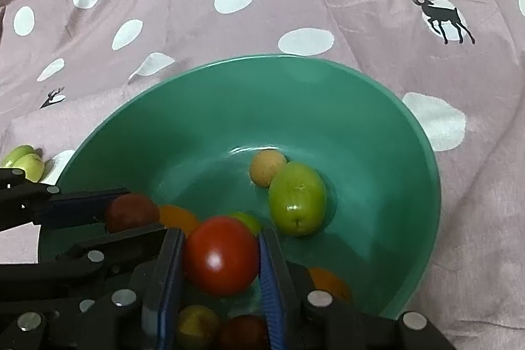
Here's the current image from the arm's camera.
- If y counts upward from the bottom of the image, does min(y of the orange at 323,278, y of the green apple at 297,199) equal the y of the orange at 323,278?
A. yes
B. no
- A
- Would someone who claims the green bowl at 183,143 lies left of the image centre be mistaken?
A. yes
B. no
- B
